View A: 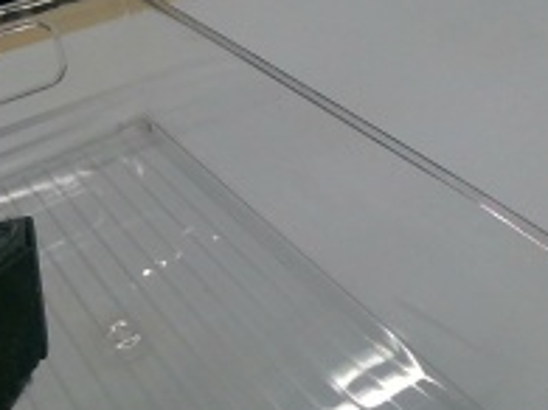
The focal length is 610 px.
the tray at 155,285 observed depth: 9.7 in
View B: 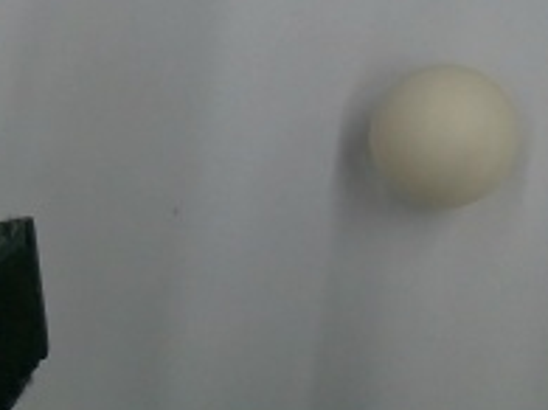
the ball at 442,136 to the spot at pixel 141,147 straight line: 4.1 in
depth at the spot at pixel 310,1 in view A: 17.7 in
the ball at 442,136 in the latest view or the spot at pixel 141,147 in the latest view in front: the ball at 442,136 in the latest view
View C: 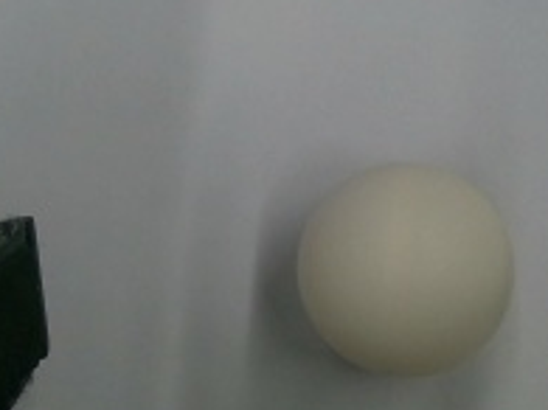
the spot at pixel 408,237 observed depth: 4.0 in
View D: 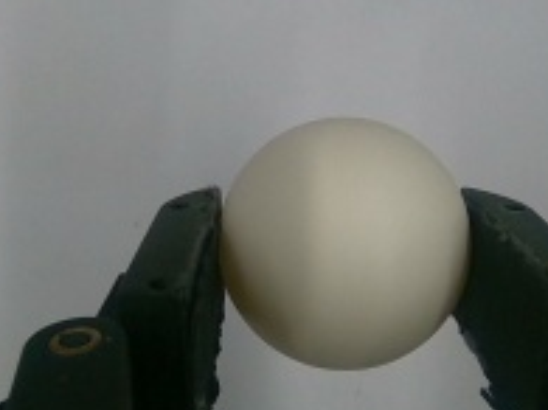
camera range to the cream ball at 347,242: 3.0 in
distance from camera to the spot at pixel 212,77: 9.6 in
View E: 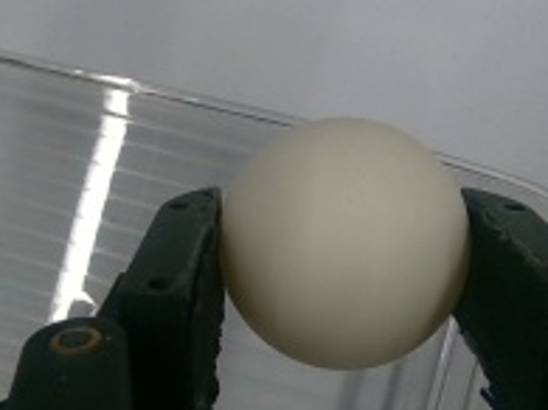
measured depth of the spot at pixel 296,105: 8.8 in
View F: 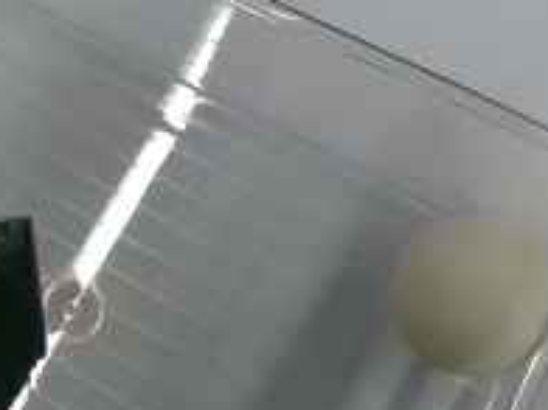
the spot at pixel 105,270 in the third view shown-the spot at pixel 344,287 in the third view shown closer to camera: the spot at pixel 344,287 in the third view shown
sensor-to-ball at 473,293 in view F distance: 6.9 in
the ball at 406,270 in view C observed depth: 4.0 in
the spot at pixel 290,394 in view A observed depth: 8.2 in
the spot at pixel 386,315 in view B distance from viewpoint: 7.6 in
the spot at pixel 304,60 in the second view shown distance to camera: 7.9 in
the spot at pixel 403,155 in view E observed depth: 3.3 in
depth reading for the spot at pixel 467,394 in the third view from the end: 8.8 in
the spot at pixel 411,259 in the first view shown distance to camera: 8.2 in
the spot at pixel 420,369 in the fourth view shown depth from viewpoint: 8.9 in
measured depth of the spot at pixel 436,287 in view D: 3.2 in
